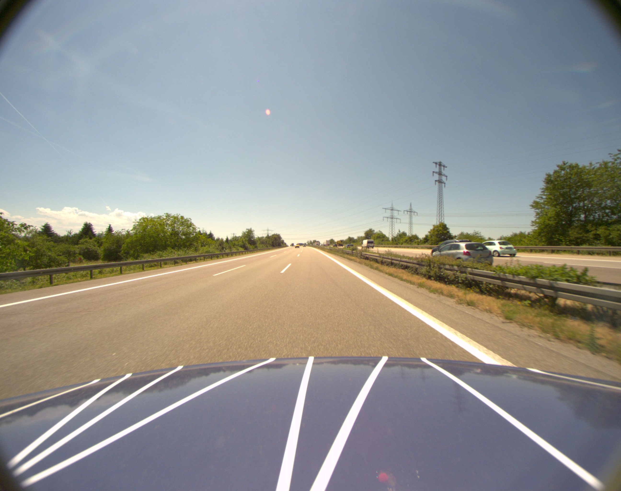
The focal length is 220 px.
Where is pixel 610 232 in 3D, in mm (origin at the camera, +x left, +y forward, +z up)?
(-26391, 19288, 1381)

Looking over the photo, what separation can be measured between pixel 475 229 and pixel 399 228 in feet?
98.1

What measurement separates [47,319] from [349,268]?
492 inches

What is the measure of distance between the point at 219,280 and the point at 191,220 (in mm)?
53904

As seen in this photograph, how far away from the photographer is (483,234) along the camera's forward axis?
69.5 metres

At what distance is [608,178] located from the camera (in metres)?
20.1

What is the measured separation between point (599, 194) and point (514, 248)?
21.4 m

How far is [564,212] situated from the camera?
73.0 ft

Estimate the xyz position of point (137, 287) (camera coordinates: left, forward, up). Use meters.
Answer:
(8.02, 10.01, -1.79)

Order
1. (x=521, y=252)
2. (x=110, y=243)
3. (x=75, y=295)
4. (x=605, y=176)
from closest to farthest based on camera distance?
(x=75, y=295) < (x=521, y=252) < (x=605, y=176) < (x=110, y=243)

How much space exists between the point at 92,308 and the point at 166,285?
3.59m

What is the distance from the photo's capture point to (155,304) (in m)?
6.76

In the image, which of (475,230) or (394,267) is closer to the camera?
(394,267)

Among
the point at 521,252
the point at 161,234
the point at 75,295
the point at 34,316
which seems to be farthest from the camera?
the point at 161,234

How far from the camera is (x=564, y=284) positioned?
14.1 ft

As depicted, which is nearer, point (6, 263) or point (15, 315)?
point (15, 315)

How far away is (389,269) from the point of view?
1258cm

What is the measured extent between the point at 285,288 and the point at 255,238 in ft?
224

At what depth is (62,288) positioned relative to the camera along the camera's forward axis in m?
10.5

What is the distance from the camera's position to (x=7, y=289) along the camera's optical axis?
10725 mm

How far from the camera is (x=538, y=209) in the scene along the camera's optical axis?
26.8 m

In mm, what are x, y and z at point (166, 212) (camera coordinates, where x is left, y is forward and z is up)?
(35292, 53147, 8650)

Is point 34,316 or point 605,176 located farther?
point 605,176
